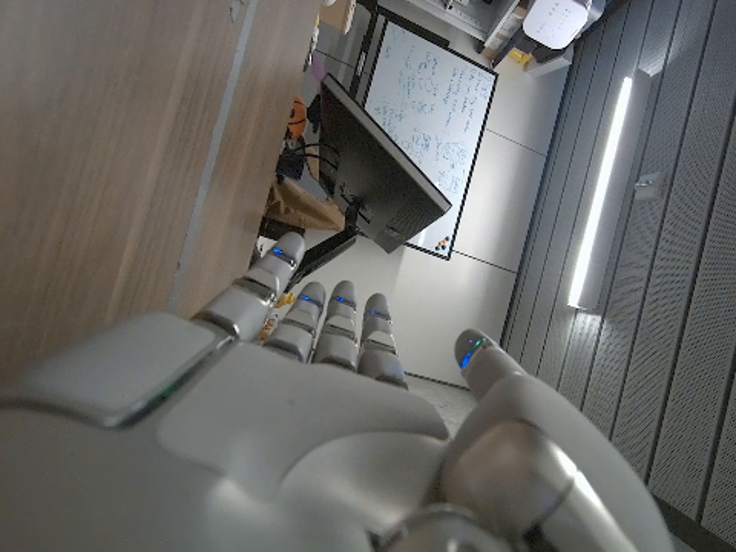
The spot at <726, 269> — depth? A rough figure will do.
1.2 m
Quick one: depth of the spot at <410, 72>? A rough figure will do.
2.1 m
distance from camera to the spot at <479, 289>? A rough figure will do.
2.5 m
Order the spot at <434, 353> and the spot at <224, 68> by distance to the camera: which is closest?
the spot at <224, 68>
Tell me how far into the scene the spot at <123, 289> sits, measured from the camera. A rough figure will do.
0.2 m
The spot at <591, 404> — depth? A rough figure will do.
1.6 m
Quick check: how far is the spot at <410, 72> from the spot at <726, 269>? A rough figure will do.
1.9 m
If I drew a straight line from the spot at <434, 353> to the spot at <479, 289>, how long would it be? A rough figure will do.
0.6 m
